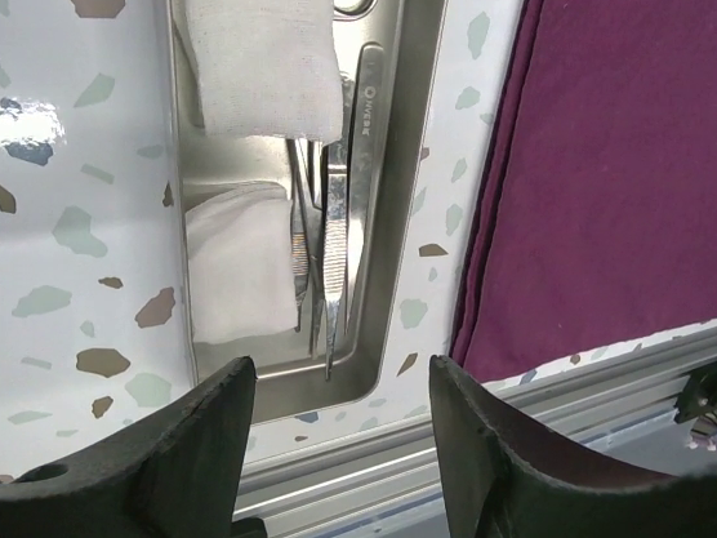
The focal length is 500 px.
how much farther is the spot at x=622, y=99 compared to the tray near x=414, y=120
2.2in.
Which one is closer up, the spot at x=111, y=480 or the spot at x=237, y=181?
The spot at x=111, y=480.
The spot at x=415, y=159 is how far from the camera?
7.7in.
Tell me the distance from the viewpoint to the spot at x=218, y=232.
7.4in.
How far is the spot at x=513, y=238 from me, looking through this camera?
10.5in.
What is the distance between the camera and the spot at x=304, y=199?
8.1in.
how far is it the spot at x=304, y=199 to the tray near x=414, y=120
2.1in.
